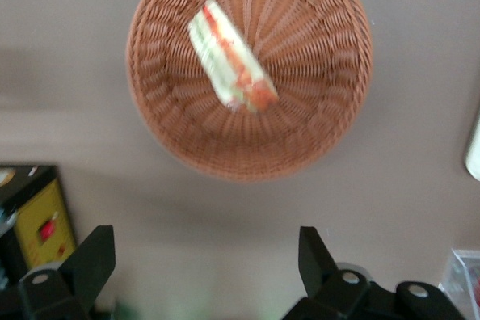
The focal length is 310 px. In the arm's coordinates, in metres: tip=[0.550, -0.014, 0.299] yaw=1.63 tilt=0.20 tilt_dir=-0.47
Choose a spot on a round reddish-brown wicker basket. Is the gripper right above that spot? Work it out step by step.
Round reddish-brown wicker basket: pixel (297, 12)
Where the gripper would land: (243, 97)
Offset right in the picture: about 0.068 m
Offset up in the picture: about 0.112 m
Picture right, in the arm's axes = (cos(yaw), sin(yaw)) = (cos(1.63), sin(1.63)) = (-0.059, 0.998)
Picture up, in the arm's axes = (-sin(yaw), cos(yaw)) = (-0.998, -0.059)
Move = offset right * picture right + offset up * picture up = 0.068 * (-0.059, 0.998) + 0.112 * (-0.998, -0.059) = (-0.116, 0.061) m
New position = tip + move = (0.550, -0.014) + (-0.116, 0.061) = (0.434, 0.047) m
Distance to move = sqrt((-0.116)^2 + 0.061^2) = 0.131 m
Lined up (within 0.02 m)? 0.131 >= 0.02, so no
